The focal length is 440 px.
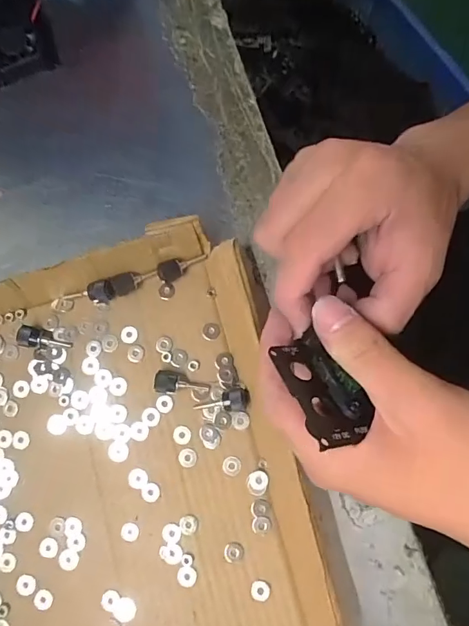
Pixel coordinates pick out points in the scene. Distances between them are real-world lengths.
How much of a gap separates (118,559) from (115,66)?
1.208 ft

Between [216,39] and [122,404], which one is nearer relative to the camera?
[122,404]

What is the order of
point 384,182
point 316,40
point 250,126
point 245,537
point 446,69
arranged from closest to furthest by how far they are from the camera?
1. point 384,182
2. point 245,537
3. point 250,126
4. point 446,69
5. point 316,40

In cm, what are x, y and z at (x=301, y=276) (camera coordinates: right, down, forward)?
(3.0, -1.6, 20.2)

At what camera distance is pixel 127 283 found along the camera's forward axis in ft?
1.017

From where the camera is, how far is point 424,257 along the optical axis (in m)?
0.210

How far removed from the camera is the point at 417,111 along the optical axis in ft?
3.136

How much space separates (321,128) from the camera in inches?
37.93

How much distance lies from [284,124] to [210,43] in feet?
2.045

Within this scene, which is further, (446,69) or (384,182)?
(446,69)

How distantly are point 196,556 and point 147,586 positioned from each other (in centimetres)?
3.6

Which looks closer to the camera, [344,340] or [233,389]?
[344,340]

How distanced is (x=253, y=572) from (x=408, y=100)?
0.966 metres

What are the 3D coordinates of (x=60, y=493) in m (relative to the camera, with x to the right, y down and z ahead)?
(-0.116, 0.121, 0.286)

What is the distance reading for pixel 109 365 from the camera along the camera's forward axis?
0.994ft

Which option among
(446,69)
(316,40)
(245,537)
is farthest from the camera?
(316,40)

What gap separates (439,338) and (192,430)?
197 mm

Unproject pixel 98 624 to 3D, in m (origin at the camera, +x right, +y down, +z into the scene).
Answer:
(-0.086, 0.197, 0.269)

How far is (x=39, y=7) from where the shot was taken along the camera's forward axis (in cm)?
35.5

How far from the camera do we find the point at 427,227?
8.22 inches

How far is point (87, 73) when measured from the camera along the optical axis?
0.353m

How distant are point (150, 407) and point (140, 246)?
10.9 cm

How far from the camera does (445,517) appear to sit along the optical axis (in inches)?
7.20
